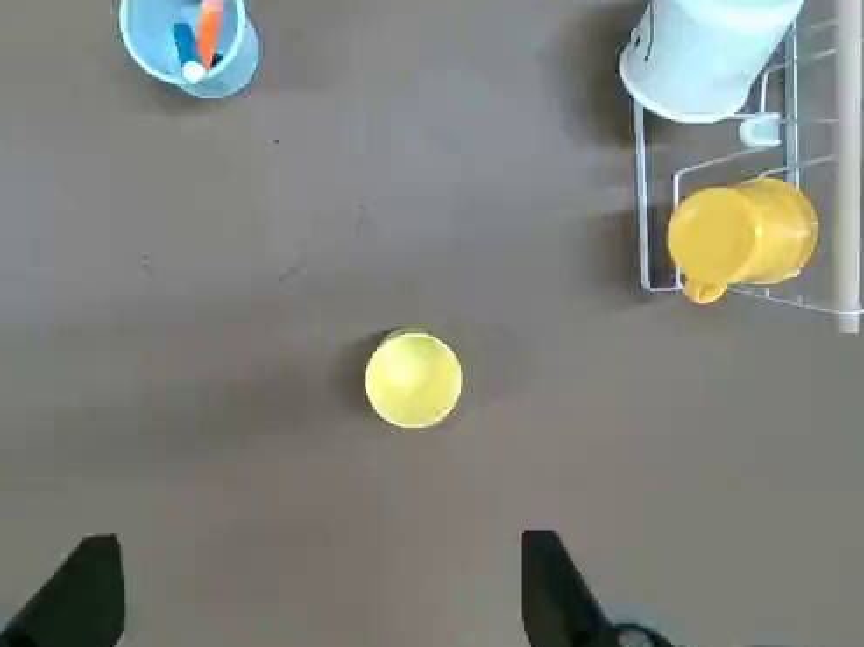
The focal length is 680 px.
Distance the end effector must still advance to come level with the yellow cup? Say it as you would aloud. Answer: Thirty-eight centimetres.
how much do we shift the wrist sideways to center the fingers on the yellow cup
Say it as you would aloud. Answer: Five centimetres right.
